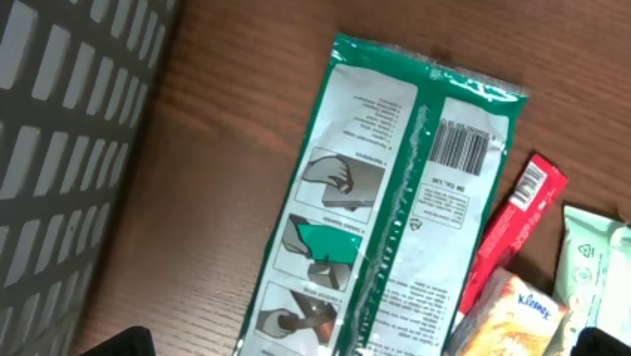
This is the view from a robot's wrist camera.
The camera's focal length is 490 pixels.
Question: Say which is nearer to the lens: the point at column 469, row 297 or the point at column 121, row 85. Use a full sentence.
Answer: Of the two, the point at column 469, row 297 and the point at column 121, row 85, the one nearest the camera is the point at column 121, row 85.

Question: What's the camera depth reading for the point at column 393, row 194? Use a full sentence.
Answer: From where the picture was taken, the point at column 393, row 194 is about 320 mm away.

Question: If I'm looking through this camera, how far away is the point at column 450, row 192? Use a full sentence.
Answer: From where the picture was taken, the point at column 450, row 192 is about 319 mm away.

